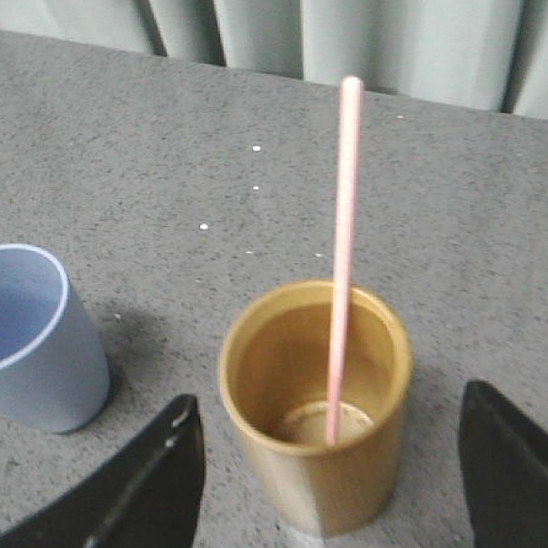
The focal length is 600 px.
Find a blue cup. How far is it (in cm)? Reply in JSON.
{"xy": [33, 374], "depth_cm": 29.6}
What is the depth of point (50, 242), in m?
0.468
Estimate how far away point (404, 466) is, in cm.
35.2
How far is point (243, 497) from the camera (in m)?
0.345
